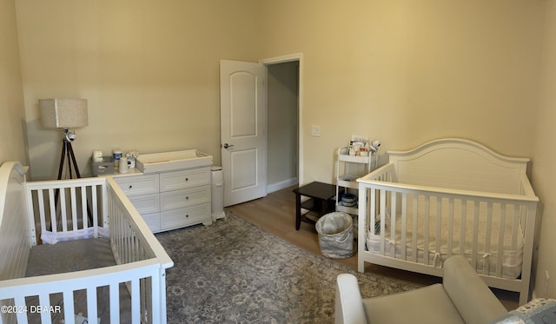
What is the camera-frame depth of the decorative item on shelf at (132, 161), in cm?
359.5
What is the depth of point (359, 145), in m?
3.465
